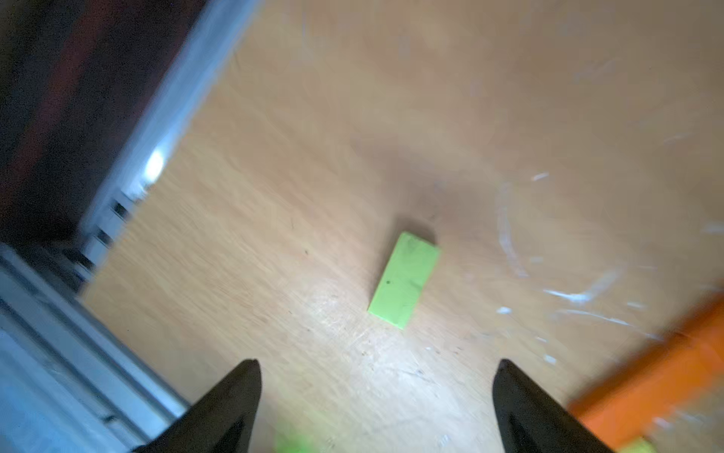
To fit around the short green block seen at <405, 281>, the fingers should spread 29 mm.
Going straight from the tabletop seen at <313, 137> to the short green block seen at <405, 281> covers 120 mm.
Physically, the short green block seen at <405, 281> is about 61 mm in length.
